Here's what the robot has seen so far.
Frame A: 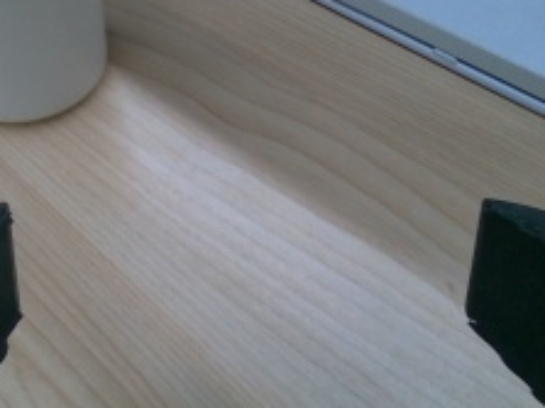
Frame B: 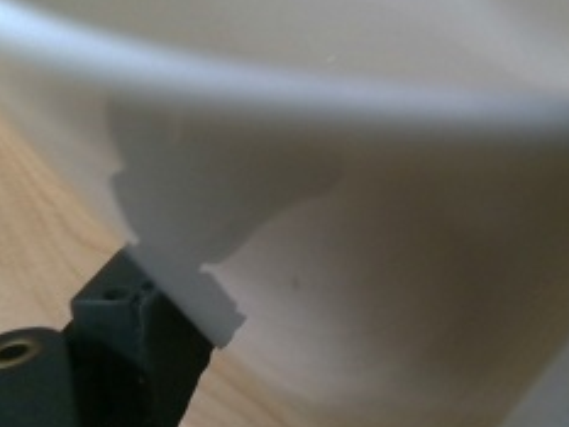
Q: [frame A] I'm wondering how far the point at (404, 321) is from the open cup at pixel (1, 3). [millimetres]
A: 153 millimetres
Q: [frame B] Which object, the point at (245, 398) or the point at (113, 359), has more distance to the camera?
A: the point at (245, 398)
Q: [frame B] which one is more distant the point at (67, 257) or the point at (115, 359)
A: the point at (67, 257)
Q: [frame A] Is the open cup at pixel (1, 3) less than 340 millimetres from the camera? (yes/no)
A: yes
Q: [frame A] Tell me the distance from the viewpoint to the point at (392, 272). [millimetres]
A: 177 millimetres
